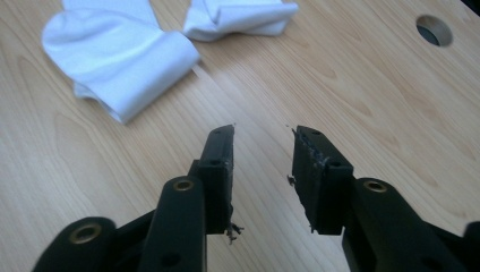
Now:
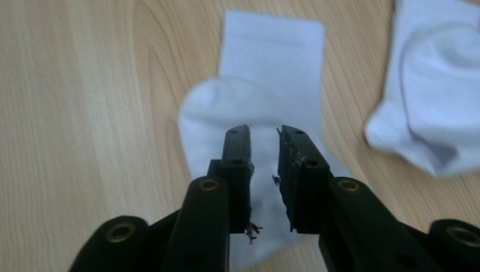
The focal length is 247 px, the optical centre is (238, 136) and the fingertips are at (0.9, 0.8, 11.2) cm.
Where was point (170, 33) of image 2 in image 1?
out of view
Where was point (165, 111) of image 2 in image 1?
[14, 50]
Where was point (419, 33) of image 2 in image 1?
out of view
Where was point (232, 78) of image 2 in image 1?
[78, 9]
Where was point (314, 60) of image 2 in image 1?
out of view
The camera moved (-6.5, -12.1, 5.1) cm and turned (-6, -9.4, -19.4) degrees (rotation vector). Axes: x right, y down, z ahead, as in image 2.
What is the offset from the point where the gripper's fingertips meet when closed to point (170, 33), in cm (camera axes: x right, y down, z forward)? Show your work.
Match in image 1: out of view, so can't triangulate
Depth ≈ 16.9 cm
Right of the camera = (x - centre x) * depth / focal length = (170 - 238) * 16.9 / 247 = -4.7 cm
Down from the camera = (y - centre y) * depth / focal length = (33 - 136) * 16.9 / 247 = -7.0 cm
From the fingertips = (right, down, depth) - fingertips = (-4.7, -7.0, 16.9) - (0.9, 0.8, 11.2) = (-5.6, -7.8, 5.7) cm
If I closed now, would that point be between the fingertips? no
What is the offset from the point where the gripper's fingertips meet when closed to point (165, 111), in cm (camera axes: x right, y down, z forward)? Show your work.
Match in image 1: (14, 50)
Lens distortion: small
Corrected for the turn = (14, 50) rotated by (6, 9.4, 19.4) degrees = (110, -28)
Disparity in y = -28 - 111 = -139 px
Pixels from centre = -28 - 136 = -164 px
Depth = (focal length * move down - pixels from centre * move ahead) / disparity = (247 * (-12.1) - (-164) * 5.1) / (-139) = (-2988.7 - (-836.4)) / (-139) = -2152.3 / (-139) = 15.5 cm
Right of the camera = (x - centre x) * depth / focal length = (165 - 238) * 15.5 / 247 = -4.6 cm
Down from the camera = (y - centre y) * depth / focal length = (111 - 136) * 15.5 / 247 = -1.6 cm
From the fingertips = (right, down, depth) - fingertips = (-4.6, -1.6, 15.5) - (0.9, 0.8, 11.2) = (-5.5, -2.4, 4.3) cm
If I closed now, would that point be between the fingertips? no
